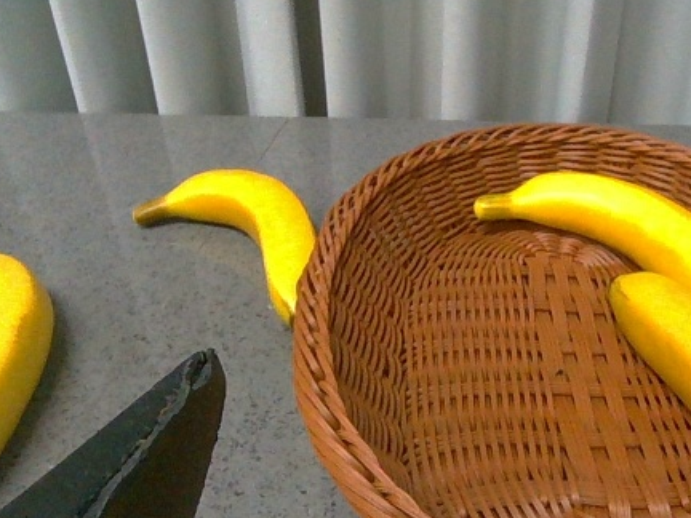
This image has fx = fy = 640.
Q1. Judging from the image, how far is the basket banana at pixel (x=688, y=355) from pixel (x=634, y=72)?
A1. Roughly 43.2 cm.

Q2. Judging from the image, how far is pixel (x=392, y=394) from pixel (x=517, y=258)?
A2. Roughly 13.6 cm.

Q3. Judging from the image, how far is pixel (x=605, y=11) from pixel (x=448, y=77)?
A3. Roughly 15.7 cm.

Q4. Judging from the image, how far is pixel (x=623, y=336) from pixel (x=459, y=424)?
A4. Roughly 10.4 cm.

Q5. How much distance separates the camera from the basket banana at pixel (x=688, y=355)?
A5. The basket banana at pixel (x=688, y=355) sits about 26.1 cm away.

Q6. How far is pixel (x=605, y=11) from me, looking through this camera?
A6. 55.3 cm.

